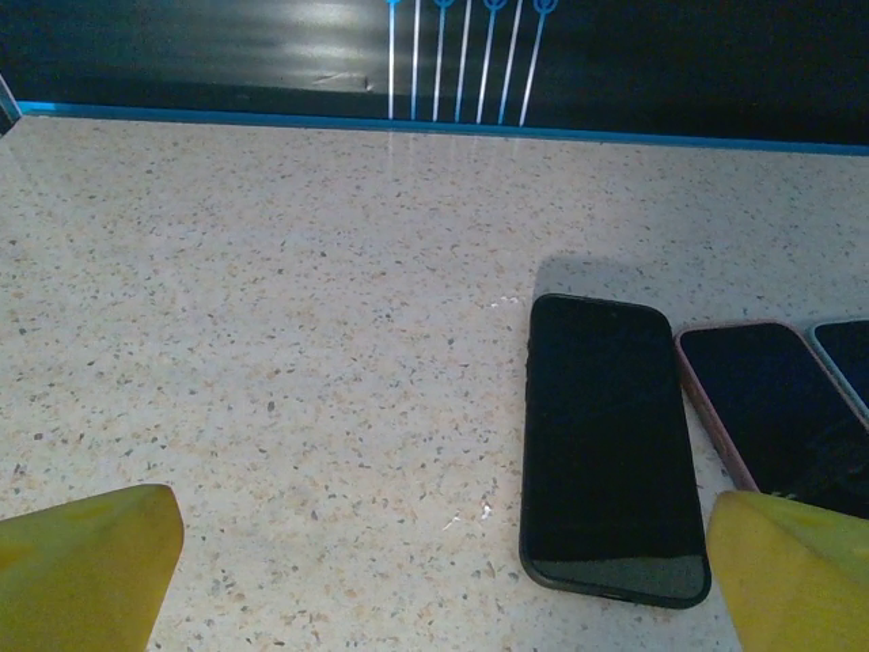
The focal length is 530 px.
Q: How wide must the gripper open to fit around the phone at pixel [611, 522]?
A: About 7.5 centimetres.
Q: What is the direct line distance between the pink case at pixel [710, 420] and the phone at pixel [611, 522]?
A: About 7.9 centimetres.
